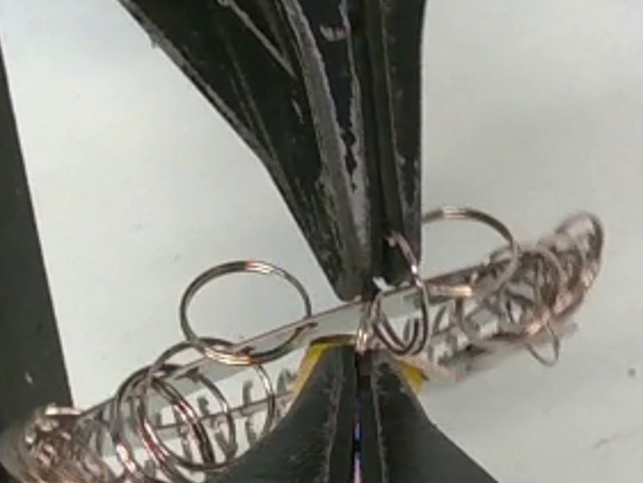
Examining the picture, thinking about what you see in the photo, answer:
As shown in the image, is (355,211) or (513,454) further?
(513,454)

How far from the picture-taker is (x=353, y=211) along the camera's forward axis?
0.142 meters

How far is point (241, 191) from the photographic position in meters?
0.423

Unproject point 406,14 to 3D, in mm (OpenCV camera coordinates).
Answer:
(13, -33, 132)

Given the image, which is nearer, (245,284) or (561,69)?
(245,284)

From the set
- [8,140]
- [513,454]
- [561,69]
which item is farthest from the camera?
[561,69]

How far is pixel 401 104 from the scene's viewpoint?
0.138 m

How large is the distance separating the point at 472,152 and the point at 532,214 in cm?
4.2

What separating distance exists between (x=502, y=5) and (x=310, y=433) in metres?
0.401

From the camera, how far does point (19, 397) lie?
1.274 feet

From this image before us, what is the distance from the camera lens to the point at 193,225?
416mm

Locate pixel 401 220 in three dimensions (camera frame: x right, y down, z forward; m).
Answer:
(0.013, -0.003, 0.146)

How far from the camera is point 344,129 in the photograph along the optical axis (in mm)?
137

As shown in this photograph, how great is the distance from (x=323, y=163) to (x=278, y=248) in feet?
0.901

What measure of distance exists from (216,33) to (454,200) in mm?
285

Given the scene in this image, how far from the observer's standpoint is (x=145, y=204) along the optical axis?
41.8 cm

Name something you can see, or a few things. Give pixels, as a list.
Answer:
- keyring (401, 310)

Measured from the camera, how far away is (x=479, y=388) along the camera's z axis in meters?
0.401
